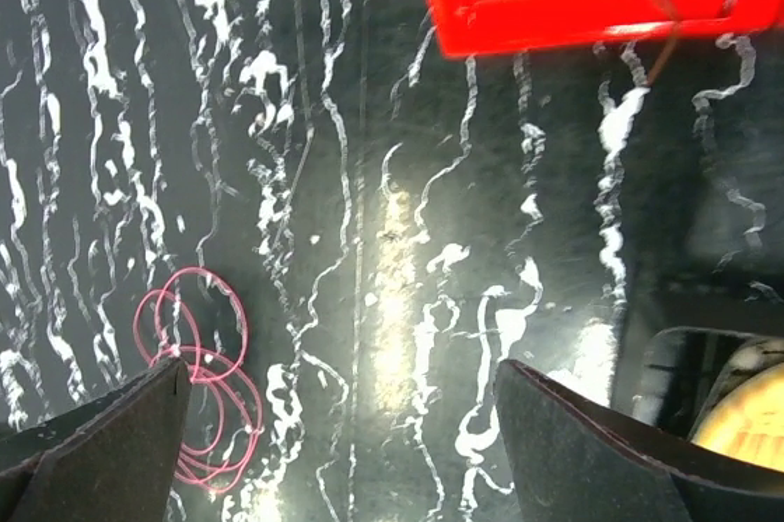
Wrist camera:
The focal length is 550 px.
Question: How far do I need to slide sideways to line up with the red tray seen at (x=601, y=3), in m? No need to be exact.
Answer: 0.10 meters right, roughly.

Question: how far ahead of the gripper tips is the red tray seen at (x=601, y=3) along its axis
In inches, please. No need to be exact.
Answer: Roughly 5 inches ahead of the tips.

